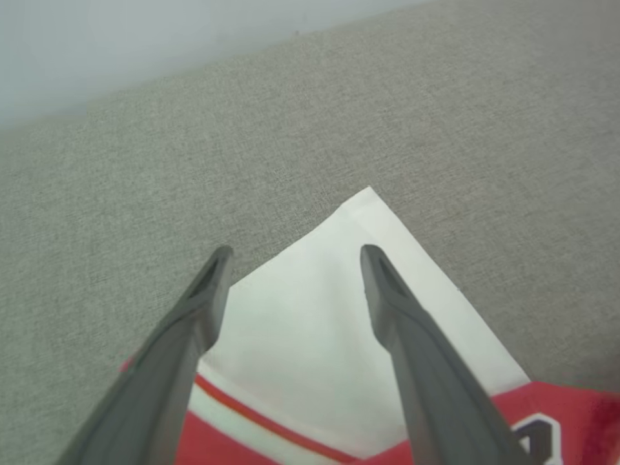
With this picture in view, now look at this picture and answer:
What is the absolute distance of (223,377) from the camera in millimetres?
130

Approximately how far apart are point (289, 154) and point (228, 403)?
5.21 inches

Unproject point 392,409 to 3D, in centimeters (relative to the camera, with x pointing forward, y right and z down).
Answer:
(12.6, 3.4, 7.2)

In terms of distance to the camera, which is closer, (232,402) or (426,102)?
(232,402)

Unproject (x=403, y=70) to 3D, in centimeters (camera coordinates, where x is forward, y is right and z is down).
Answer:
(21.8, 6.3, -11.0)

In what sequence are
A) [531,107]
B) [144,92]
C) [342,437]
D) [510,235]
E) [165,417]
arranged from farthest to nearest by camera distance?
[144,92], [531,107], [510,235], [342,437], [165,417]

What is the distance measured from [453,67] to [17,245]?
11.48 inches

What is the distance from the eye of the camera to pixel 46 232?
16.4 cm

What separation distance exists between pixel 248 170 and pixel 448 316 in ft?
0.418

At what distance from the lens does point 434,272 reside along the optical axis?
150 mm

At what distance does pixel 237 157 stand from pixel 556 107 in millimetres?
199

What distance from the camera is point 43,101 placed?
1.063 ft

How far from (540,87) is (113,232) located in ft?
0.902

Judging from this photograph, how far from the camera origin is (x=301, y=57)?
231 mm

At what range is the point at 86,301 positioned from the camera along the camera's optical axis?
0.145 meters

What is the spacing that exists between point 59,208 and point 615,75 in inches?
14.38

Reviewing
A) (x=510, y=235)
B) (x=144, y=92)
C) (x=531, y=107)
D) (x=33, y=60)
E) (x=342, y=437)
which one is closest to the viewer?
(x=342, y=437)

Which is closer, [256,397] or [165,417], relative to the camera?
[165,417]

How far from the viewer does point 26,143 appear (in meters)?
0.203

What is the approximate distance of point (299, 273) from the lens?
15.0 centimetres

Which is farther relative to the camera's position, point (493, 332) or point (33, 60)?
point (33, 60)

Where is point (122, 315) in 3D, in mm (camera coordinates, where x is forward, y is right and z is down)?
(142, -89, 39)

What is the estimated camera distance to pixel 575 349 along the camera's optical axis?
0.136 m
